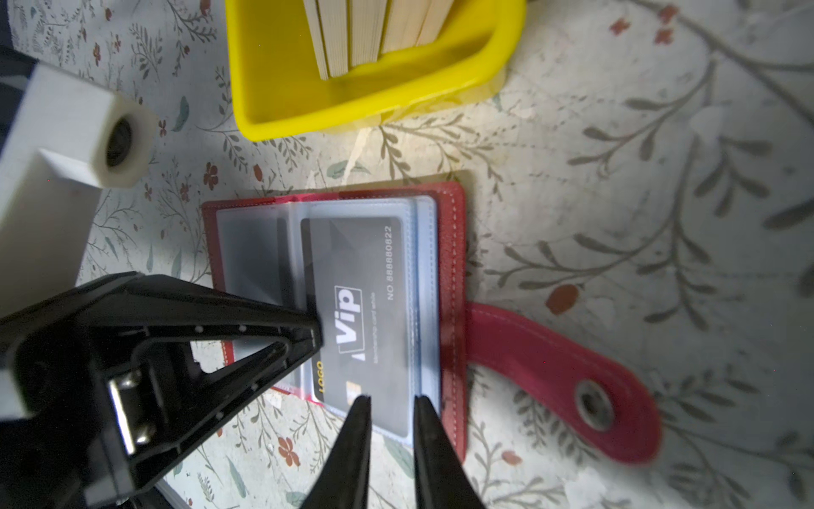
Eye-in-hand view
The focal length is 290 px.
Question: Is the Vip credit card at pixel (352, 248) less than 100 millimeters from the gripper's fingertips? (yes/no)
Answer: yes

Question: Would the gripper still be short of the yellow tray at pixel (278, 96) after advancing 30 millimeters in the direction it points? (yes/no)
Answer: yes

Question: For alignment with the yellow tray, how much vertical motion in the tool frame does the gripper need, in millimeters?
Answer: 88 millimeters up

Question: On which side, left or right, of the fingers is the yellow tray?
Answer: left

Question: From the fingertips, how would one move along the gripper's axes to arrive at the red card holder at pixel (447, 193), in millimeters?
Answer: 18 millimeters to the right, 59 millimeters up and 38 millimeters forward

